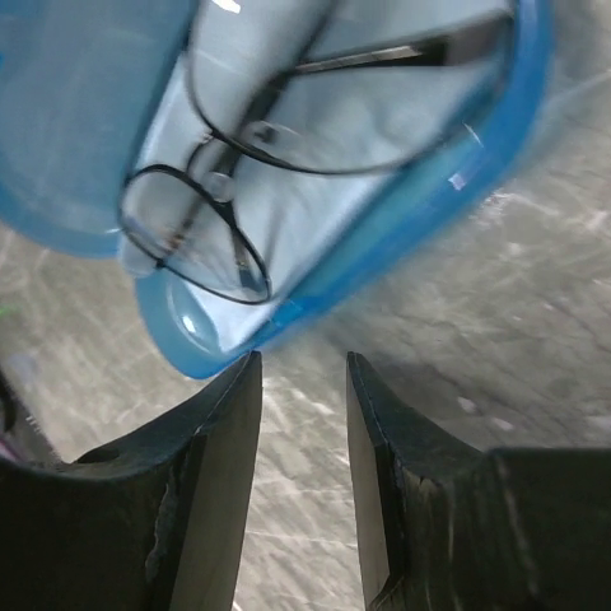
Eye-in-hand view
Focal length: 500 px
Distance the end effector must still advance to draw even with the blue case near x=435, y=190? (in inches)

0.6 inches

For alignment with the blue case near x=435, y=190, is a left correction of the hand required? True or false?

False

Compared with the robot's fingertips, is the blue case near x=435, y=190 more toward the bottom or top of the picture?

Top

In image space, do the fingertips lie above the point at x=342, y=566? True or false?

True

